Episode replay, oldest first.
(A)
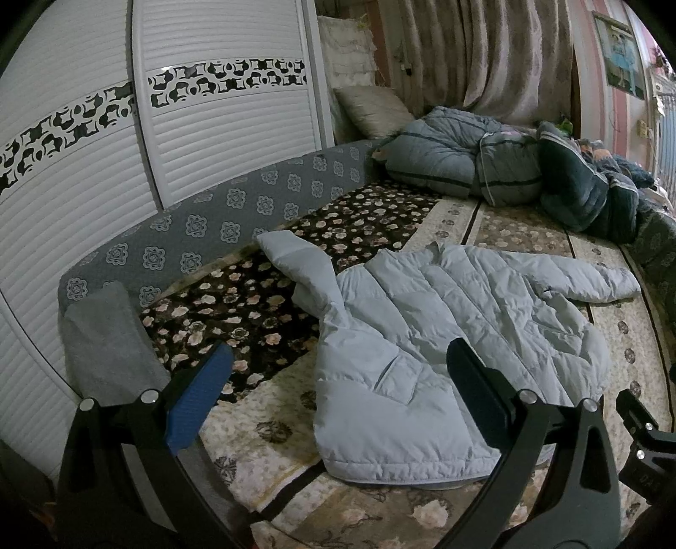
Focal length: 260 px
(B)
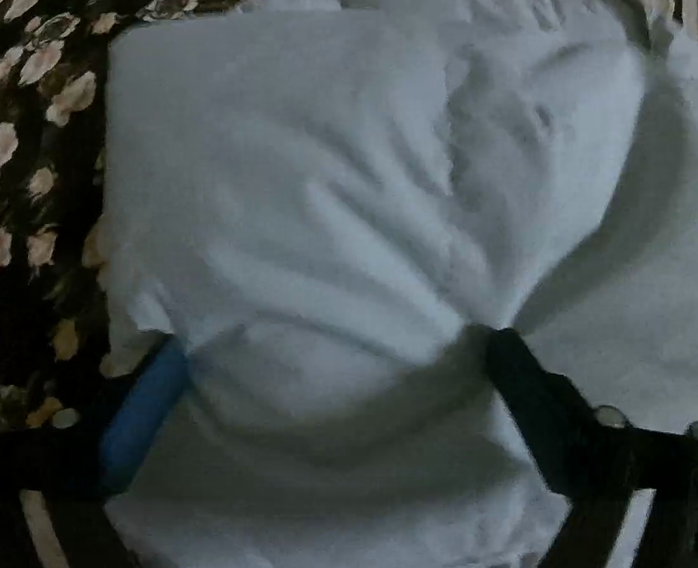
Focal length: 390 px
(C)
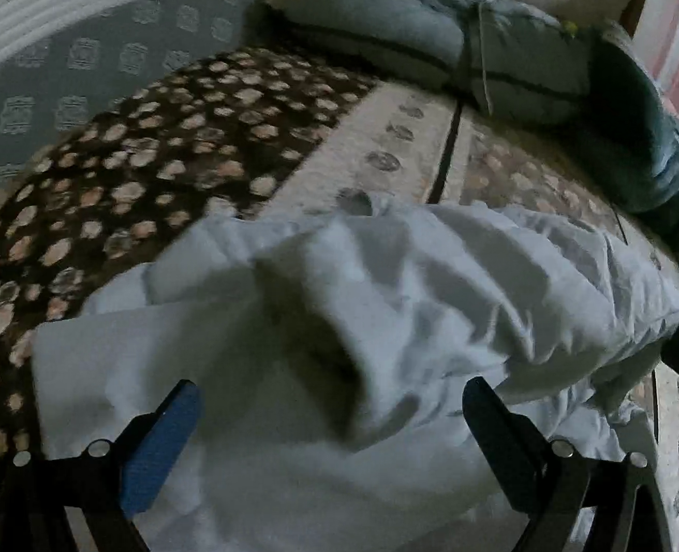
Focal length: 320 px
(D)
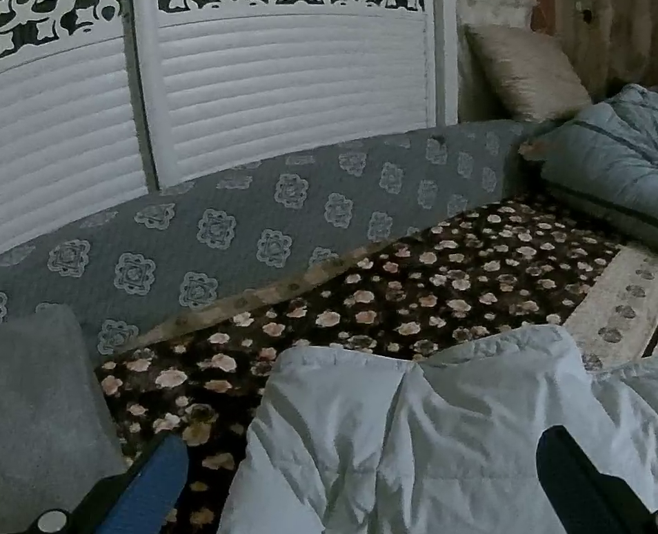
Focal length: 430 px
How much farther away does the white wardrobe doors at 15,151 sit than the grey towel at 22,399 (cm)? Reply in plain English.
30.3 centimetres farther.
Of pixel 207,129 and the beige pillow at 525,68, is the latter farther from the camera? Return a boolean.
True
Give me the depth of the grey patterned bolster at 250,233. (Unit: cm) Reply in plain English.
Estimated at 85.7 centimetres.
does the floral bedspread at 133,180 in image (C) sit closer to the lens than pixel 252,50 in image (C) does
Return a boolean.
True
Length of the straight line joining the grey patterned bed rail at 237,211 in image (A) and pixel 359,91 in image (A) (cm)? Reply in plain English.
Estimated: 141.6 centimetres.
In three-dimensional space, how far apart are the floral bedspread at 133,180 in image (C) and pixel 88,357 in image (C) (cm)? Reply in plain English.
Estimated: 29.4 centimetres.
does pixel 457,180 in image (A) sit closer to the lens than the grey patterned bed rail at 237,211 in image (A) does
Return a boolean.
False
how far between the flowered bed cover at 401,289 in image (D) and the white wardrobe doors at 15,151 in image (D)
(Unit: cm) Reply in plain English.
Best guess: 91.7 centimetres.
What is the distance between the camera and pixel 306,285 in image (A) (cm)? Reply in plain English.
I'd say 55.5 centimetres.
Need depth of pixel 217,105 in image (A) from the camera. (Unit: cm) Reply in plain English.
Pixel 217,105 in image (A) sits about 90.5 centimetres away.
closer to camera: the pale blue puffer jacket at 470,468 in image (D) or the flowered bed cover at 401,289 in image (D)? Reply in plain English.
That would be the pale blue puffer jacket.
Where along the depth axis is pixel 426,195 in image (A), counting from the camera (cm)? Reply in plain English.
Somewhere near 120.2 centimetres.
